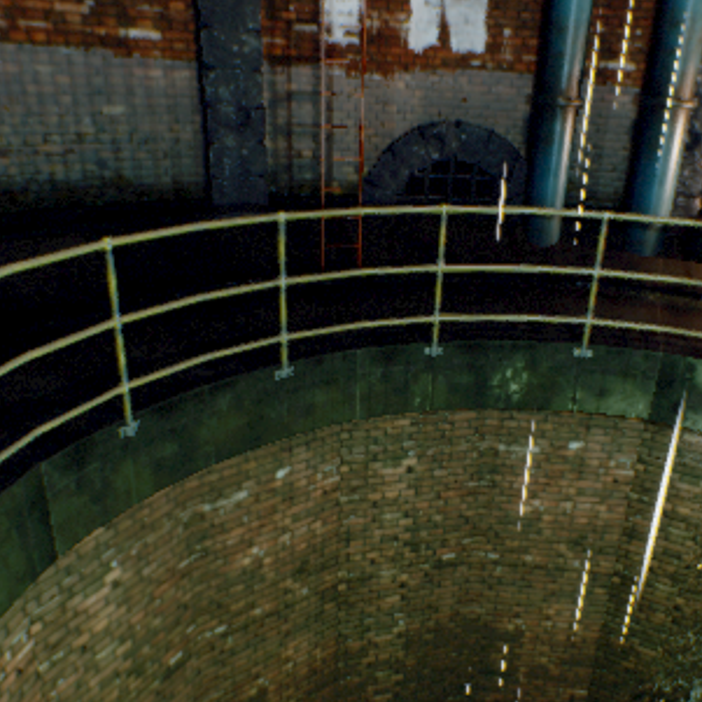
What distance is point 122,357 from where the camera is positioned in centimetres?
507

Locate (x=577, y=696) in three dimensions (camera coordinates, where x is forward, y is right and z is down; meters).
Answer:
(8.66, 2.81, 4.28)

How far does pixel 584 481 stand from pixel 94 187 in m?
6.08

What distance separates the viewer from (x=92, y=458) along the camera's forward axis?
16.5 feet

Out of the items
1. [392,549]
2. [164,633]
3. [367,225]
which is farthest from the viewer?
[367,225]

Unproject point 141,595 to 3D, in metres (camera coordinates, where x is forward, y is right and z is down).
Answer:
(6.13, -1.69, 2.02)

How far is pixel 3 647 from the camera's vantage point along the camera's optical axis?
4.96 metres

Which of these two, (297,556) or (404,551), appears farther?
(404,551)

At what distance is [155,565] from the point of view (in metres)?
6.21

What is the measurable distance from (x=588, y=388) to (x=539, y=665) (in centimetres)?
381

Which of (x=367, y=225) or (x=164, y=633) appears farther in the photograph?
(x=367, y=225)

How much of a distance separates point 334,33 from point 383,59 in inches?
25.1

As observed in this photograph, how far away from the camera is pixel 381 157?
31.1ft

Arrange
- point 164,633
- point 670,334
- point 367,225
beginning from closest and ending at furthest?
point 164,633, point 670,334, point 367,225

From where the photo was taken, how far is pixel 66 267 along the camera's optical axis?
309 inches

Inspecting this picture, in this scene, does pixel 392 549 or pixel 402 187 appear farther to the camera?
pixel 402 187

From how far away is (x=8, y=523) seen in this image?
4.40 m

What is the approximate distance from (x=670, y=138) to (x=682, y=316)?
7.57 ft

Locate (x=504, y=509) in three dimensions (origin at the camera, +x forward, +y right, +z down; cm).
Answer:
(791, 170, 175)

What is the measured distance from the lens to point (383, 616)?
818 cm

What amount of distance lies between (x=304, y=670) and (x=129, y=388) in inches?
172

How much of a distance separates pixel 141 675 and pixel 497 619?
13.5 ft

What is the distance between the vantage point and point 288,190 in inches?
373
